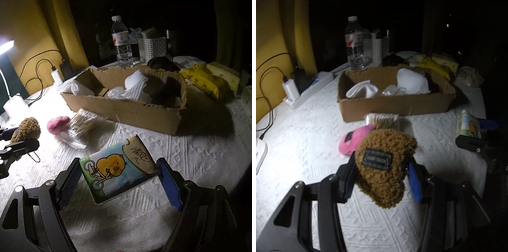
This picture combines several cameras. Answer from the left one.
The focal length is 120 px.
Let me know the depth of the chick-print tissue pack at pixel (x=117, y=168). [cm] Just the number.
9.8
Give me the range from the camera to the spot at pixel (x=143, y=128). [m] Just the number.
0.227
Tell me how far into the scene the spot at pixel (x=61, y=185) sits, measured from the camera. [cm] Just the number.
7.0
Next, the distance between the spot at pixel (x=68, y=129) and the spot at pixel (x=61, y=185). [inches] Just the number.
6.3
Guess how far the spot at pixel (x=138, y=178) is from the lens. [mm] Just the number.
93
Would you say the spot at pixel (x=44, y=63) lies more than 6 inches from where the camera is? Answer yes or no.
yes
